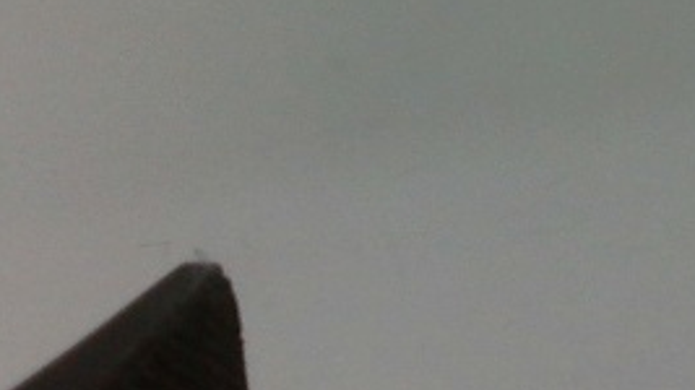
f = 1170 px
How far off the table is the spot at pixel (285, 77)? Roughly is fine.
around 0 centimetres
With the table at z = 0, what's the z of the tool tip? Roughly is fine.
around 30 centimetres
